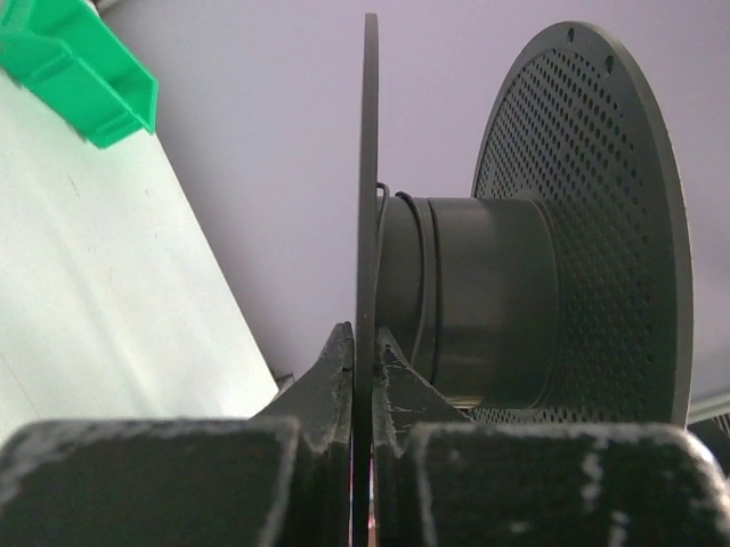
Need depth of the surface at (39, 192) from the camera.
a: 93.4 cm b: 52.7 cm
b: 52.7 cm
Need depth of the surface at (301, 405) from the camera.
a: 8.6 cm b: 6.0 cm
a: 8.6 cm
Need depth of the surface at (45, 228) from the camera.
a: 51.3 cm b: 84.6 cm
a: 51.3 cm
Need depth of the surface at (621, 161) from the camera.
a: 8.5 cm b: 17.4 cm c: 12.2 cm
c: 12.2 cm
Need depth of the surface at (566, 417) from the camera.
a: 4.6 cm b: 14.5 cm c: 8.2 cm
b: 14.5 cm
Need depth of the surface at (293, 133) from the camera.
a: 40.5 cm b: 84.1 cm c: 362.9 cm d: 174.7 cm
b: 84.1 cm
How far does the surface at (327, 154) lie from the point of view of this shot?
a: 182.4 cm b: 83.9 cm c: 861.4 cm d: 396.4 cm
b: 83.9 cm
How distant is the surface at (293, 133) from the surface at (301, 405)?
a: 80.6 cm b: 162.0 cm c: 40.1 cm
a: 80.6 cm
